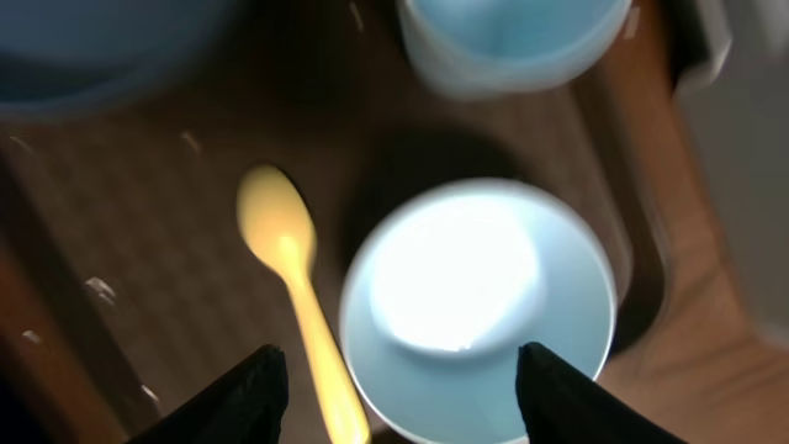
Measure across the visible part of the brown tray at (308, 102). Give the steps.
True size: about 29.9 cm
Opposite edges: (48, 300), (614, 122)
Size in pixels = sqrt((614 - 48)^2 + (300 - 122)^2) = 593 px
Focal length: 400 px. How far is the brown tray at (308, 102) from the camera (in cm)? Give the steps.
Depth = focal length * true size / size in pixels = 400 * 29.9 / 593 = 20.2 cm
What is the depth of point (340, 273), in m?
0.206
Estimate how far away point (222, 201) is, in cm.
19.7
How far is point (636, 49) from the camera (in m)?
0.200
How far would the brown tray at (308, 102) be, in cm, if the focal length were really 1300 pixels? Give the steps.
Depth = focal length * true size / size in pixels = 1300 * 29.9 / 593 = 65.5 cm
